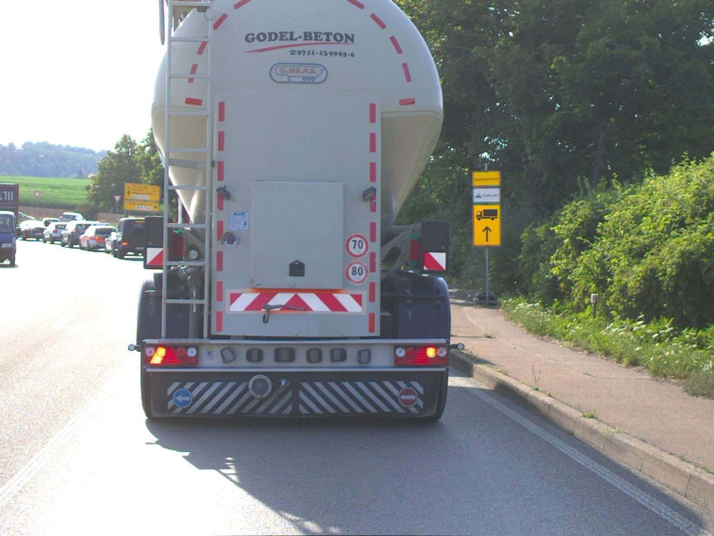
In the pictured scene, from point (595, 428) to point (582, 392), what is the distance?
2.69 m

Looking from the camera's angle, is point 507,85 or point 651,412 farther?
point 507,85

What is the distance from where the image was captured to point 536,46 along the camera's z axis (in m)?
37.4

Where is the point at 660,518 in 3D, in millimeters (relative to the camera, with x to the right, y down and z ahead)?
(1718, 1412, 8701)

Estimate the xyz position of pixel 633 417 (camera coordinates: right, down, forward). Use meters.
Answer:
(2.22, 1.20, 12.36)

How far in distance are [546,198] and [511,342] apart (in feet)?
48.8

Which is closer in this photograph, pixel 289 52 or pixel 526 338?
pixel 289 52

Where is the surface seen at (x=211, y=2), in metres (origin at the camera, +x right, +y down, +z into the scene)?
(-1.29, -2.34, 13.54)

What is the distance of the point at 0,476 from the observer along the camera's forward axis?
9.77 meters

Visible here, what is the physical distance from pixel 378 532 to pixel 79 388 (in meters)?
7.73

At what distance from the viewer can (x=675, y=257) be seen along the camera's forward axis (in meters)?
18.8

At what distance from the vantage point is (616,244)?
23705mm

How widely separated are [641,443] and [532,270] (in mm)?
23180

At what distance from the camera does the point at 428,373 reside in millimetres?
12020

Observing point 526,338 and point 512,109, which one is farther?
point 512,109

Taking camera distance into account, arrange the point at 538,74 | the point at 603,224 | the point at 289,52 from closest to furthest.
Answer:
the point at 289,52
the point at 603,224
the point at 538,74

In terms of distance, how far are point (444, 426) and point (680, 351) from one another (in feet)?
15.6

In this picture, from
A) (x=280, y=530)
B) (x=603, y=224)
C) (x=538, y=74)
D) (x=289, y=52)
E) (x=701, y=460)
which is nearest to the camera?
(x=280, y=530)

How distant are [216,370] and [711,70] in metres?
21.8

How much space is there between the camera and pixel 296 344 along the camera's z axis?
14086 millimetres

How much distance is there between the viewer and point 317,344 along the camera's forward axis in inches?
552

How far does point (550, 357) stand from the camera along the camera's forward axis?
1898 cm

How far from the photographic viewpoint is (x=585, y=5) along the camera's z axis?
3487cm
